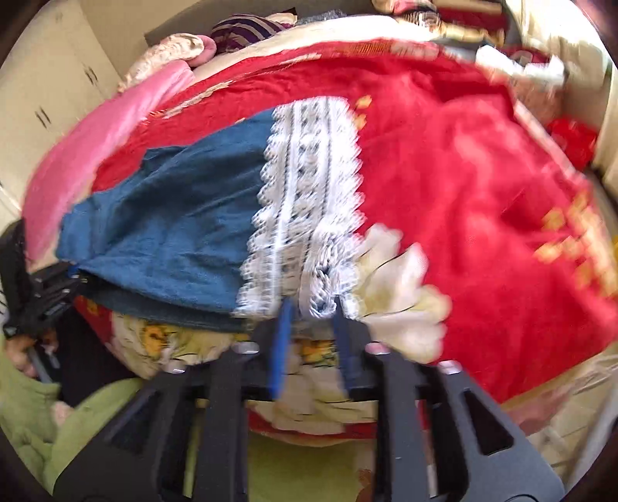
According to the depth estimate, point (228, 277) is 15 centimeters from the camera.
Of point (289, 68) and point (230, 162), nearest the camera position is point (230, 162).
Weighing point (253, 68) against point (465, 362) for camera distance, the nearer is point (465, 362).
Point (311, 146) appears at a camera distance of 18 centimeters.
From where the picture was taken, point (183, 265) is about 17 centimeters away.
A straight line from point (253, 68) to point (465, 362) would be 69 centimeters long.
